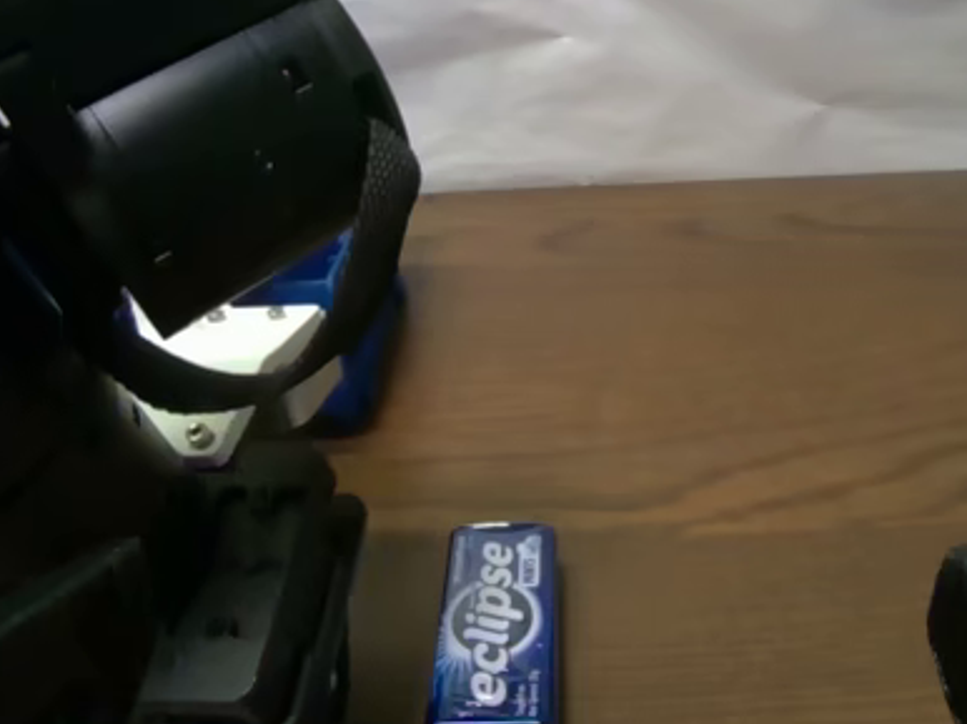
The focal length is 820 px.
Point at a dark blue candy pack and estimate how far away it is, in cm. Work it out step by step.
Pixel: (494, 675)
Endpoints: (439, 630), (557, 630)
Apparent span = 557 - 439 = 118 px
Physical span ≈ 3.7 cm
Depth = focal length * physical span / apparent span = 820 * 3.7 / 118 = 25.7 cm
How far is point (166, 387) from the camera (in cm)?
14.7
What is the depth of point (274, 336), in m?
0.228
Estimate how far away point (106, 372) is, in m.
0.145
